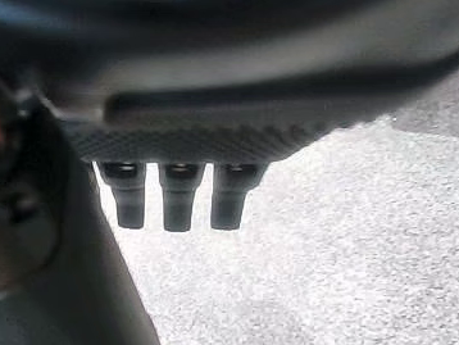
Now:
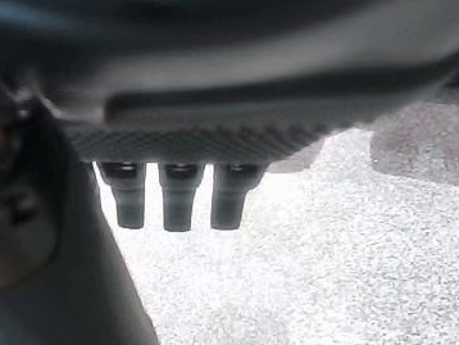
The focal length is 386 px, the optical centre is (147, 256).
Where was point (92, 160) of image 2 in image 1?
on the gripper
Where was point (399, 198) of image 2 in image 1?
[419, 154]
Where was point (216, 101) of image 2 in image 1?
on the gripper
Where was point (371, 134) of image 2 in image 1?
hidden
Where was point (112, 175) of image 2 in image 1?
on the gripper
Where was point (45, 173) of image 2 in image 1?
on the gripper
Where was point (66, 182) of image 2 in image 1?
on the gripper
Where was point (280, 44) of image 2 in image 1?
on the gripper
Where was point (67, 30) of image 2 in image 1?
on the gripper
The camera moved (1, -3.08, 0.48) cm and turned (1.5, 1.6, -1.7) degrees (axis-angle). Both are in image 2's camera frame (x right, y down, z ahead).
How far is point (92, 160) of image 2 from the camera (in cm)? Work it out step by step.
Same point in image 1: it moves with the camera, so can't triangulate
Estimated depth ≈ 8.6 cm
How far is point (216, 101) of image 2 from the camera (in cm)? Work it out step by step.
Same point in image 1: it moves with the camera, so can't triangulate
Estimated depth ≈ 6.2 cm
